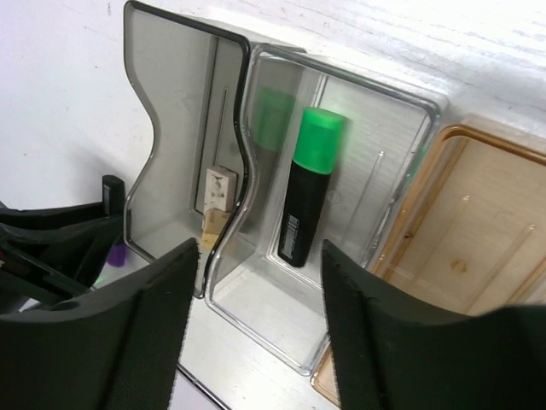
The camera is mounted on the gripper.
I want to know how far point 242,360 is from the camera. In cm, please. Number only.

33.0

I want to know how far point 38,186 is from the camera. In cm, please. Number only.

44.3

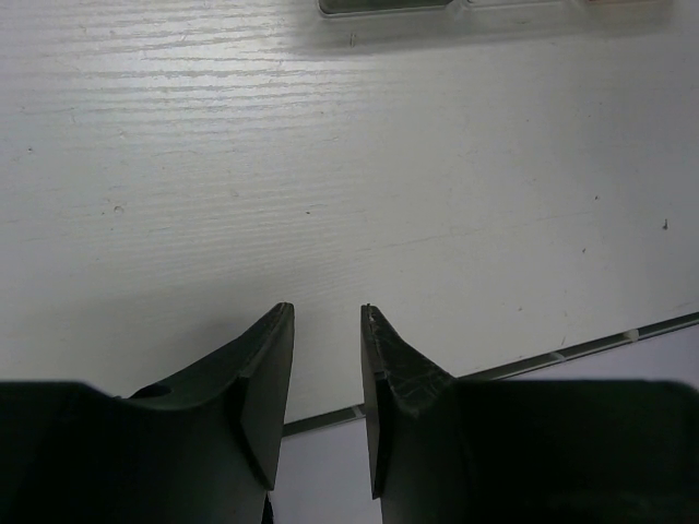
I want to know how far point 358,498 is from the camera. In cm, please. Number only.

26.6

I want to know how far point 552,274 is from the camera. In cm, please. Number only.

27.8

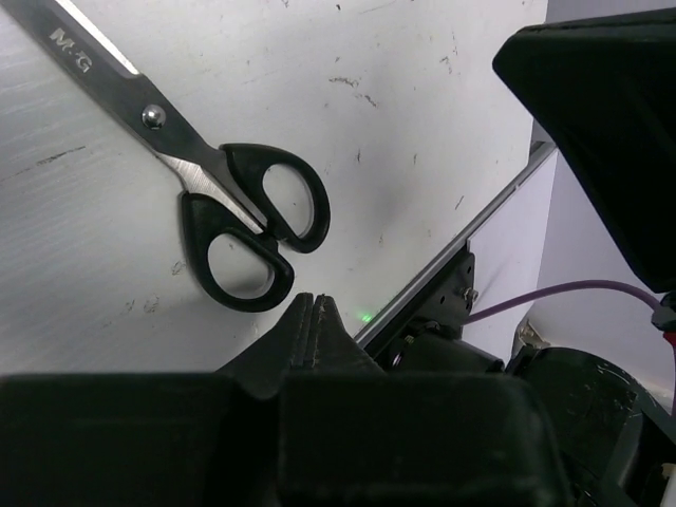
I want to know how far point 529,75 is from the camera. In cm, please. Number only.

11.5

I want to know how far point 505,464 is from the camera. In cm, please. Number only.

3.0

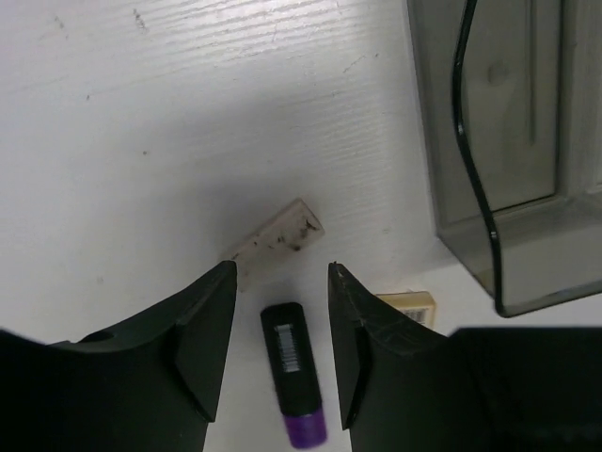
I want to know how far point 243,119 is from the camera. In cm, please. Number only.

16.5

I want to know how far point 246,60 is from the camera. In cm, please. Number only.

15.5

